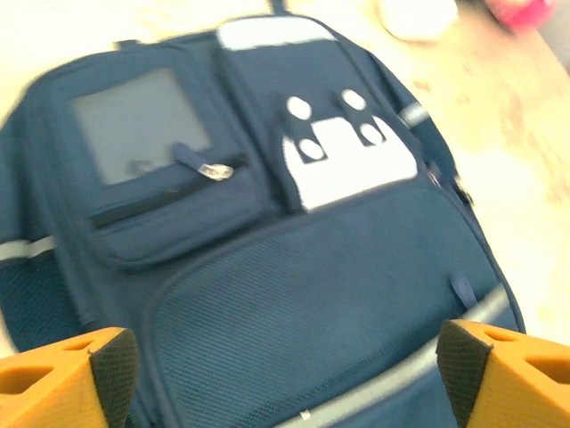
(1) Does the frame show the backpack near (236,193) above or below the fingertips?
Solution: Above
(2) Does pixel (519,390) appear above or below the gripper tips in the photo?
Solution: Below
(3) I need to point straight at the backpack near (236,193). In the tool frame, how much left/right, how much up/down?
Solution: Left by 0.035 meters, then down by 0.021 meters
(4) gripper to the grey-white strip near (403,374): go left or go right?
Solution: Right
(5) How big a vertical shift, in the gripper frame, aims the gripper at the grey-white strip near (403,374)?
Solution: Down by 0.109 meters
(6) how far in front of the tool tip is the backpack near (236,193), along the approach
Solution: Approximately 0.152 meters
